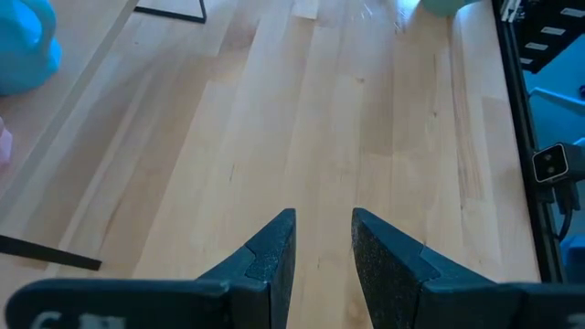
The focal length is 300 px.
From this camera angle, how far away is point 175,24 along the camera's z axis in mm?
493

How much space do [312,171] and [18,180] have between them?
28.8 cm

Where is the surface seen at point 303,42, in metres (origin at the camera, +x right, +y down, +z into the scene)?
(0.013, -0.210, 0.494)

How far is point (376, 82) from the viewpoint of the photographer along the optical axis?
46.8 centimetres

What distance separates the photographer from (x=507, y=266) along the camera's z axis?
0.36 m

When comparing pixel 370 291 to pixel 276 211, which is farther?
pixel 276 211

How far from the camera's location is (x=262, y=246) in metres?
0.07

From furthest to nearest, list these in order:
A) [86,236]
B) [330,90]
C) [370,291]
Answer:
1. [330,90]
2. [86,236]
3. [370,291]

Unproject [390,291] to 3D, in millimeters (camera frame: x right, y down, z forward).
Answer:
(23, 30, 72)

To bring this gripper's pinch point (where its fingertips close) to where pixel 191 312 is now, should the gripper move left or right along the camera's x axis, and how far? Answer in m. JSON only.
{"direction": "left", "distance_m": 0.023}

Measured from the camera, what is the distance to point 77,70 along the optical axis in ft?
0.84

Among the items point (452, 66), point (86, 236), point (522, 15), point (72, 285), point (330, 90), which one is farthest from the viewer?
point (522, 15)

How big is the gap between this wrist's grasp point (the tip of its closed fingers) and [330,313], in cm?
25.8

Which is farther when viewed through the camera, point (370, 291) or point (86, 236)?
point (86, 236)

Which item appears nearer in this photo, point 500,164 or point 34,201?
point 34,201

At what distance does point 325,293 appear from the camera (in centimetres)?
33.2

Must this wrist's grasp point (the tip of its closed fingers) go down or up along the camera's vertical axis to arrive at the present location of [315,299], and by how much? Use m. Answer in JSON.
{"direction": "down", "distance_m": 0.128}

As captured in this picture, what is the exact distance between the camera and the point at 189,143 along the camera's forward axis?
0.40 m

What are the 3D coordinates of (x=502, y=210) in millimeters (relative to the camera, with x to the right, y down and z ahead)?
(276, 57, 391)

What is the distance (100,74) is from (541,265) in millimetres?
657

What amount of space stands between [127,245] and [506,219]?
0.47 m

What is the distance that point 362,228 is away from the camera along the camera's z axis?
90mm

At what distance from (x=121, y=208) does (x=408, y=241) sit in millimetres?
369

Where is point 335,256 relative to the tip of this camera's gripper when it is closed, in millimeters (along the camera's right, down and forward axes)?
(37, 86, 241)

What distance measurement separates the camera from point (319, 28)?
51.0 cm

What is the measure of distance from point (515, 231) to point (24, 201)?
2.008ft

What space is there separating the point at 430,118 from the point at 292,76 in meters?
0.22
